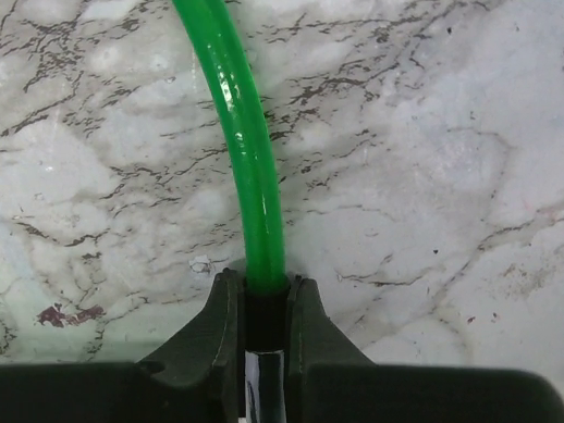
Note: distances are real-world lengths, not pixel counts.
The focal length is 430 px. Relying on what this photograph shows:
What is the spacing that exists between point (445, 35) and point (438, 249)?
0.225 ft

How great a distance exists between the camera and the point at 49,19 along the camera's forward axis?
127 mm

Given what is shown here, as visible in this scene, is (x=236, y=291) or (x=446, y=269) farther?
(x=446, y=269)

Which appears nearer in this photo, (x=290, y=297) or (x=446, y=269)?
(x=290, y=297)

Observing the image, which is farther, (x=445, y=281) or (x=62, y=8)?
(x=445, y=281)

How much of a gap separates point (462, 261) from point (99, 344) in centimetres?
13.9

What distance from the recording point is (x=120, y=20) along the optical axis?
127mm

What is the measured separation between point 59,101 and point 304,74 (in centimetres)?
7.6

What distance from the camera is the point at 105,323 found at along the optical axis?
0.159 meters

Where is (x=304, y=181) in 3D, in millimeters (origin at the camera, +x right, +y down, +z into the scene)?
(7, -10, 140)

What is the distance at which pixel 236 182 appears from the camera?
128 millimetres

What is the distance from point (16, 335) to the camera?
162 millimetres

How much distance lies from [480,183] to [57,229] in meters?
0.144

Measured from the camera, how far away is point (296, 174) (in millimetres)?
140

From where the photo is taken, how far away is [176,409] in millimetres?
44

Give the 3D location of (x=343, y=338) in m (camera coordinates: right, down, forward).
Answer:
(0.013, 0.027, 0.089)

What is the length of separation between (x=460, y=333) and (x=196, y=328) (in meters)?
0.109

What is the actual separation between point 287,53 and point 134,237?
7.9 centimetres

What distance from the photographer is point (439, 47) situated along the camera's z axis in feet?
0.415

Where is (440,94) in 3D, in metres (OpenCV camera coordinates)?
(0.049, -0.036, 0.131)

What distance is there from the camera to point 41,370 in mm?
34
